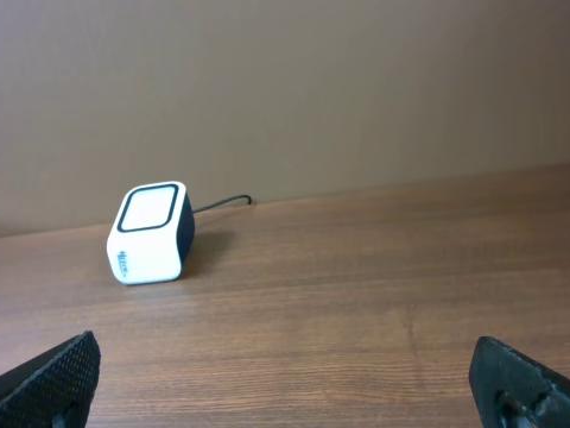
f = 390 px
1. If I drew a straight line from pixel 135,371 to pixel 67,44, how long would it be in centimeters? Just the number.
47.0
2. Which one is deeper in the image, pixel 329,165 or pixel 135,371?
pixel 329,165
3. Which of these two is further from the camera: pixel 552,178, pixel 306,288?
pixel 552,178
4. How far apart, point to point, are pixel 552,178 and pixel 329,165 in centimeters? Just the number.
32.0
